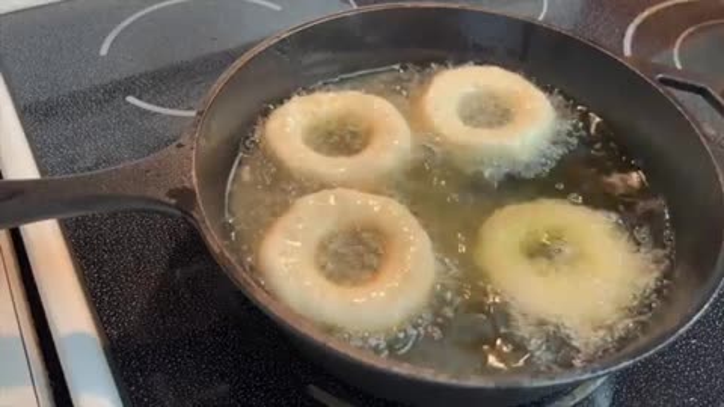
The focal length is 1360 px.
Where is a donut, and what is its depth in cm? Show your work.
Location: (563, 264)
Endpoints: (478, 234), (646, 291)
Apparent size = √((646 − 478)² + (291 − 234)²) = 177 px
Physical size ≈ 9.2 cm
Distance = focal length × physical size / apparent size = 1360 × 9.2 / 177 = 70.7 cm
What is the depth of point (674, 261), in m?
0.718
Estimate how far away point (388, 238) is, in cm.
69.8
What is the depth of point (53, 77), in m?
0.839
